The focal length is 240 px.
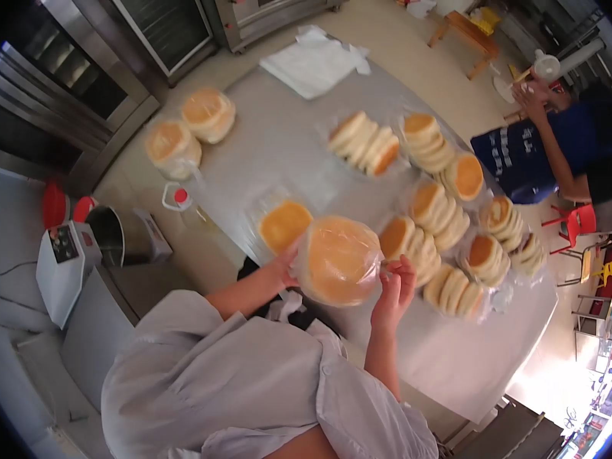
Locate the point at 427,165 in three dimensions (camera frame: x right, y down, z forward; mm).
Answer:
(366, -193, 619)

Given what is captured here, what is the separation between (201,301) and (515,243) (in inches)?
35.50

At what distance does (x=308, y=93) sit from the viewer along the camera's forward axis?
643mm

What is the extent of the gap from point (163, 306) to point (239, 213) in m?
0.347

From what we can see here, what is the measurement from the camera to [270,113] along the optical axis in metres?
0.629

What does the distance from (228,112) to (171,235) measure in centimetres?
102.2

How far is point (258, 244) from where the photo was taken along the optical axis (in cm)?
58.7

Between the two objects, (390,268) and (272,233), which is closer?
(390,268)

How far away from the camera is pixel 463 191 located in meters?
0.575

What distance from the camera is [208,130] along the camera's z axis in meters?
0.555

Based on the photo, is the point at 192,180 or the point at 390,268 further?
the point at 192,180

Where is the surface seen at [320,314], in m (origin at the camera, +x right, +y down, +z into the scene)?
(0.043, 0.255, 0.667)

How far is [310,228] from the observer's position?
0.390m

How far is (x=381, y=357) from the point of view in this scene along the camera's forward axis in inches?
14.67

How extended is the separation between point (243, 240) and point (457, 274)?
2.056 feet

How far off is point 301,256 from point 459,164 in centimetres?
54.2

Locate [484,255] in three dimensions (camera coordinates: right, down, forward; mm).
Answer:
(555, 83, 572)

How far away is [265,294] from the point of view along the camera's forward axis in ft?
1.451

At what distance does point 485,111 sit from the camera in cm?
222.0

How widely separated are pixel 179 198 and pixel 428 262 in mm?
965
